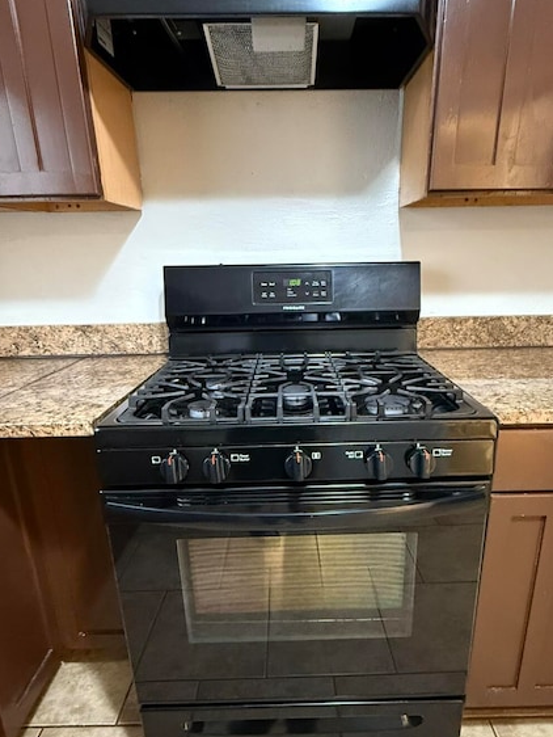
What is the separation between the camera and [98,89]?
1.26 meters

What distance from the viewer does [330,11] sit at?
1089mm

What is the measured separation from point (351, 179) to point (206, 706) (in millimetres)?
1602

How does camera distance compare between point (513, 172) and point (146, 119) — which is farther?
point (146, 119)

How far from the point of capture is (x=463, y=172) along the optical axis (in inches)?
46.6

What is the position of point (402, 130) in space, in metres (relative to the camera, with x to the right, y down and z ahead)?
(0.40, -0.74, 1.49)

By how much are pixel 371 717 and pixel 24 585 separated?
1.03 m

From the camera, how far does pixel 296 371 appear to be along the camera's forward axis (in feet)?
4.26

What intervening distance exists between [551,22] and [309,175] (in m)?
0.71

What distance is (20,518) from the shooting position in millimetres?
1297

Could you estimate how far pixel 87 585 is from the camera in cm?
141

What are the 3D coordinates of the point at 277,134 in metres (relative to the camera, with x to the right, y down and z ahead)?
(0.01, -0.74, 1.53)

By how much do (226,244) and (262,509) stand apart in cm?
97

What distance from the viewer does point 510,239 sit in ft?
5.11

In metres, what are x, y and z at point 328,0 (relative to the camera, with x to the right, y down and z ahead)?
(0.12, -0.82, 1.08)

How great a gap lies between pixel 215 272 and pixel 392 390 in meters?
0.71

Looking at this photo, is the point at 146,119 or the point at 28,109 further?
the point at 146,119

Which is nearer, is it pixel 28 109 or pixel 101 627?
pixel 28 109

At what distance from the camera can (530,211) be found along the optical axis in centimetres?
154

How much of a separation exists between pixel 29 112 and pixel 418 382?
118 cm

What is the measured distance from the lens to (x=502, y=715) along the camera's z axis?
4.04 feet
